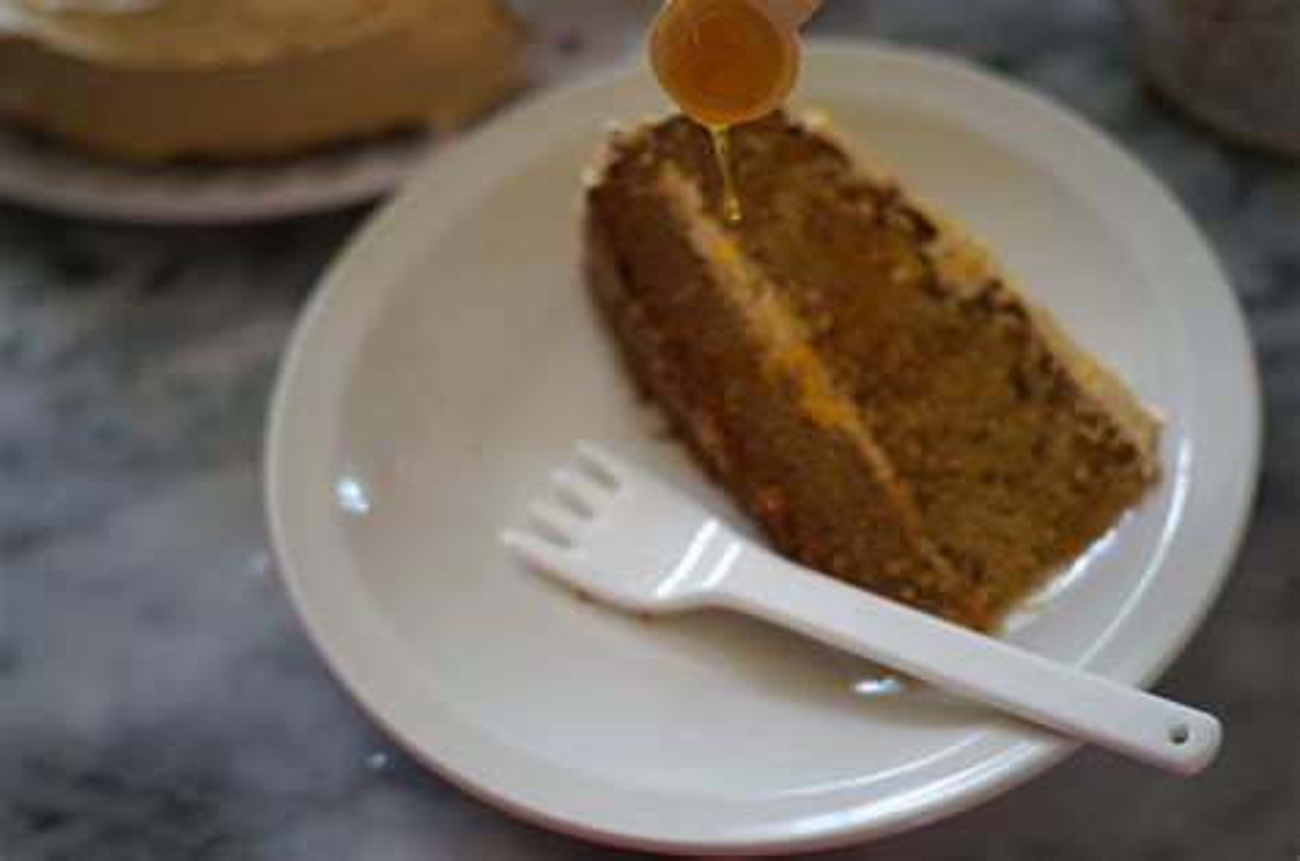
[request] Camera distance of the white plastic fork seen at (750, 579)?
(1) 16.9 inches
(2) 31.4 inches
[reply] (1)
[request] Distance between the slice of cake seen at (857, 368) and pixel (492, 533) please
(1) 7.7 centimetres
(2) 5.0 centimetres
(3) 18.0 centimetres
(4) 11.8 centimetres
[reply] (1)
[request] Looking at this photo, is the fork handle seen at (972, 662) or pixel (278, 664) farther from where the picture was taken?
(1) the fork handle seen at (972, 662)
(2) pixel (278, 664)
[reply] (2)
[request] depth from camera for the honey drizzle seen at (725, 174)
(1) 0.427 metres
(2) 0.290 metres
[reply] (1)
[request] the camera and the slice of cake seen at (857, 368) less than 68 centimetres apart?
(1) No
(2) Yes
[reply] (2)
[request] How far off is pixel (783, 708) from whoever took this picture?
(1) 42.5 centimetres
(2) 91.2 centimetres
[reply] (1)
